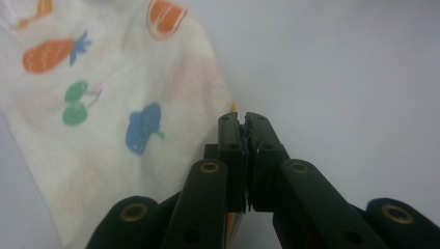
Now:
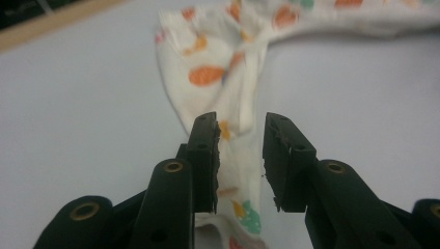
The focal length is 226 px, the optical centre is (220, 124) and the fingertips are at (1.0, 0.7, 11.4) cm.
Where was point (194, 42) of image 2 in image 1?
[37, 6]
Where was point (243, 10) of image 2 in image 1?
out of view
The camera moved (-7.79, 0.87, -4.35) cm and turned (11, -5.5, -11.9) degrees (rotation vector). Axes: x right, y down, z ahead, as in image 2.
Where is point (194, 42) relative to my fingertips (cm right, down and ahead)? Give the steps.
Same point in image 1: (37, 6)
Lens distortion: small
Corrected for the turn = (37, 6) rotated by (-11, 5.5, 11.9) degrees = (103, 35)
Parallax in x = 103 - 194 = -91 px
Pixels from centre = 103 - 220 = -117 px
Depth = (focal length * move right - pixels from centre * move ahead) / parallax = (226 * (-7.79) - (-117) * (-4.35)) / (-91) = (-1760.54 - 508.95) / (-91) = -2269.49 / (-91) = 24.9 cm
Right of the camera ~ -2.8 cm
Down from the camera ~ -9.2 cm
From the fingertips = (right, down, depth) - fingertips = (-2.8, -9.2, 24.9) - (1.0, 0.7, 11.4) = (-3.8, -9.9, 13.5) cm
Between the fingers? no
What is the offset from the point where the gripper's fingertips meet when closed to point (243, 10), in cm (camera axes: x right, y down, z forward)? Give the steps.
Same point in image 1: out of view, so can't triangulate
Depth by eye ~ 26.1 cm
Right of the camera = (x - centre x) * depth / focal length = (243 - 220) * 26.1 / 226 = 2.7 cm
Down from the camera = (y - centre y) * depth / focal length = (10 - 124) * 26.1 / 226 = -13.2 cm
From the fingertips = (right, down, depth) - fingertips = (2.7, -13.2, 26.1) - (1.0, 0.7, 11.4) = (1.7, -13.9, 14.7) cm
Between the fingers? no
